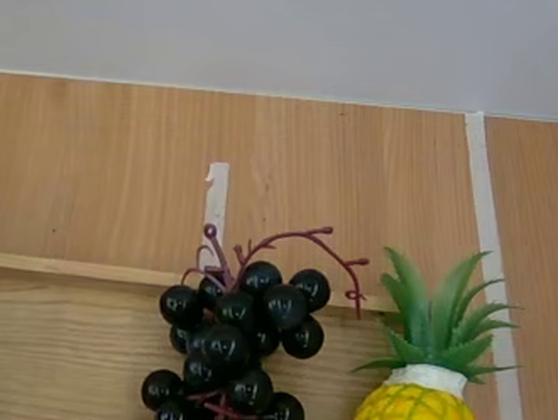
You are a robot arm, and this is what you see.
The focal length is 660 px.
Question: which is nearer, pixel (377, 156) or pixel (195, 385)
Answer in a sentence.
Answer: It looks like pixel (195, 385) is nearer.

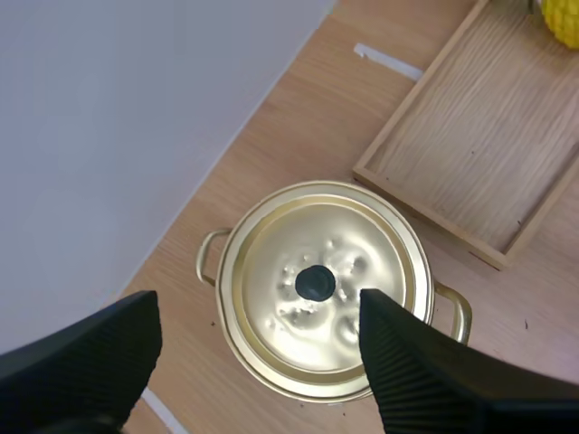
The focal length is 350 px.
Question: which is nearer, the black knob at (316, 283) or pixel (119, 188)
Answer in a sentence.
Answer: It looks like the black knob at (316, 283) is nearer.

